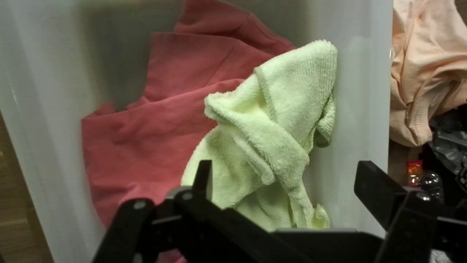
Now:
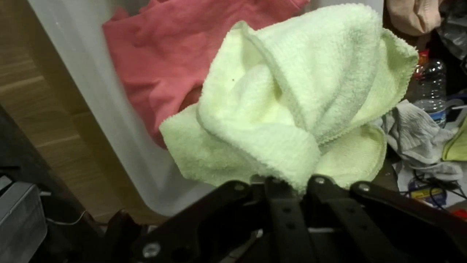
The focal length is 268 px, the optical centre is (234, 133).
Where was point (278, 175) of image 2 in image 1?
moved
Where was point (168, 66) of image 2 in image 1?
[147, 167]
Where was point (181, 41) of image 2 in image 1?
[166, 142]
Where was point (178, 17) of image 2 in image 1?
[167, 118]
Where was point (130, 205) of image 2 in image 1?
out of view
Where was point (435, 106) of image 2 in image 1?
hidden
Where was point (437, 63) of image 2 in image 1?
[433, 176]
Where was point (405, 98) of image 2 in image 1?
hidden
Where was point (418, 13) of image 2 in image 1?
[409, 126]
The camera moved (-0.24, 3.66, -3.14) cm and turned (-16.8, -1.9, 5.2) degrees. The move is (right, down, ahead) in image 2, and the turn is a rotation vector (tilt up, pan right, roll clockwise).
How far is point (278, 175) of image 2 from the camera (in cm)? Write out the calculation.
Same point in image 1: it moved, so can't triangulate
Depth by eye ≈ 12.4 cm
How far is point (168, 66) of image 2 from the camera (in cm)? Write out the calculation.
Same point in image 1: (147, 167)
Lens distortion: small
With the camera's turn undone = (147, 167) rotated by (16.8, 1.9, -5.2) degrees = (156, 95)
Shift in y = 95 - 66 = 29 px
Pixels from centre = 95 - 133 = -38 px
Depth = (focal length × move down - pixels from centre × move ahead) / shift = (268 × 3.66 - (-38) × (-3.14)) / 29 = (980.88 - 119.32) / 29 = 861.56 / 29 = 29.7 cm
